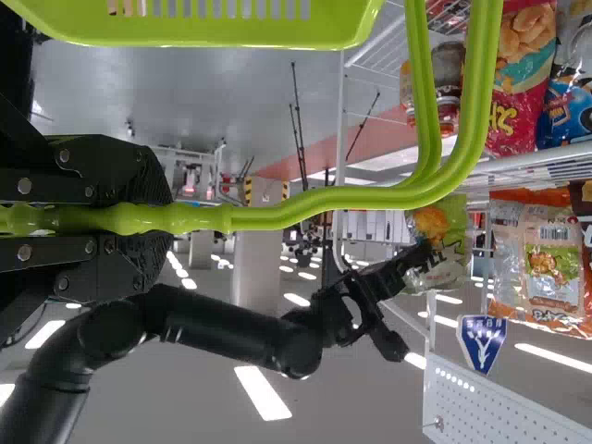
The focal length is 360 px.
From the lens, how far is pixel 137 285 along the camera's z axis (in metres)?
0.176

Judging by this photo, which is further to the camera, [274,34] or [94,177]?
[274,34]

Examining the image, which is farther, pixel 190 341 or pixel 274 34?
pixel 190 341

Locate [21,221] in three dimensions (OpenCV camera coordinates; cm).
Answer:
(-11.0, 0.1, 14.5)

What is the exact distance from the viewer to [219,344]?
47.2cm

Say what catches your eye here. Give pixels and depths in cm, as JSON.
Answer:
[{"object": "green basket handle", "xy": [343, 199], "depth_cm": 17.1}]

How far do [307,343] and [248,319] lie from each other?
0.088 metres

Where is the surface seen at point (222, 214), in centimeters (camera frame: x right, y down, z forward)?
(-3.3, -0.2, 16.5)

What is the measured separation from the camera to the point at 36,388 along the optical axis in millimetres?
404

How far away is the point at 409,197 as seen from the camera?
6.41 inches

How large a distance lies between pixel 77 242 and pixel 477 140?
0.545 feet

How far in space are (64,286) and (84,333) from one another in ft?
1.095

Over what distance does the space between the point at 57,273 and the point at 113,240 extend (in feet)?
0.085

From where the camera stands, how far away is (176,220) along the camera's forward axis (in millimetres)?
162

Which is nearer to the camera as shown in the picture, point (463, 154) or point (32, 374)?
point (463, 154)

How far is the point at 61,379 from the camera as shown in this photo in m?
0.411

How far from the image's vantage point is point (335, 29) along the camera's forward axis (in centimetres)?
32.6

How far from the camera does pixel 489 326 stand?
0.729m
